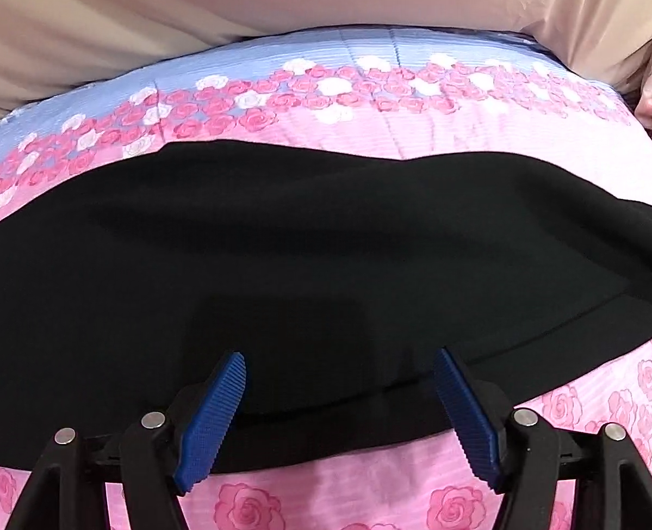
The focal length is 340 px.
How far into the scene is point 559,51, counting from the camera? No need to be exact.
34 centimetres
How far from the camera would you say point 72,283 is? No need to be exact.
17 centimetres
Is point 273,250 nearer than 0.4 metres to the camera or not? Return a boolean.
True
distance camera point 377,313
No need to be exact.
17 centimetres
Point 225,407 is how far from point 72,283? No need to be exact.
16 centimetres
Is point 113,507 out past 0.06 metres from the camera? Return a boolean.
True
